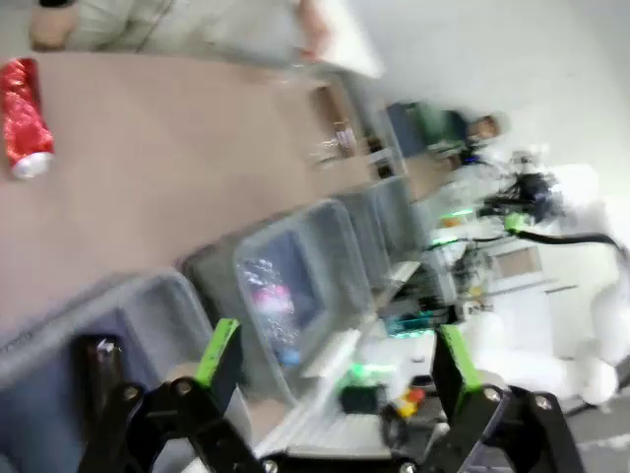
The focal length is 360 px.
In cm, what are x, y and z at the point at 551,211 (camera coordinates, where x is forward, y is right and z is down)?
(58.4, 45.8, -5.9)

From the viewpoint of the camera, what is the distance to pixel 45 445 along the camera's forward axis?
9.32 inches

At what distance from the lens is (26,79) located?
0.258 m

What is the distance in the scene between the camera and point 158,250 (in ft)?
1.393

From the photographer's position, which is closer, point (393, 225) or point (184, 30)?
point (184, 30)

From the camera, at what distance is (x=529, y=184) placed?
57.0 cm

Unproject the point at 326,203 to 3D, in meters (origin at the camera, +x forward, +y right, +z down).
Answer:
(0.585, 0.019, -0.063)

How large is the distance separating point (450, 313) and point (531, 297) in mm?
1087

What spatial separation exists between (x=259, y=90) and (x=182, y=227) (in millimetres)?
369

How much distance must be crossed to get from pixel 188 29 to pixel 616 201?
137.12 inches

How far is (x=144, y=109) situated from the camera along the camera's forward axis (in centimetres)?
44.5

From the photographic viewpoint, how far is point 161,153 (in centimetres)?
46.0

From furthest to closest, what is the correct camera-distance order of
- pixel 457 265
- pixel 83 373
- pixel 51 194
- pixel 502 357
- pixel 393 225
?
pixel 457 265
pixel 393 225
pixel 502 357
pixel 51 194
pixel 83 373

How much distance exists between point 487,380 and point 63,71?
524 millimetres

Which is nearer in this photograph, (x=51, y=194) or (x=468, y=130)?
(x=51, y=194)

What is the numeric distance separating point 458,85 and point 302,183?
114.43 inches

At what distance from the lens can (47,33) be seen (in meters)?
0.365

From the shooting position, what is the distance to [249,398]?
47.0 centimetres

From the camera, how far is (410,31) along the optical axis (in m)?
2.856

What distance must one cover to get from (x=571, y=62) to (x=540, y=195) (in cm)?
296.4

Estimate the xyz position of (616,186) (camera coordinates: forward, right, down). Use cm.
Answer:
(235.9, 271.5, -49.4)

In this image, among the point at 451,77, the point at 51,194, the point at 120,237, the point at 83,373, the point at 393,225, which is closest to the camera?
the point at 83,373

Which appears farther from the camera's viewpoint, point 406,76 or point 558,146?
point 406,76
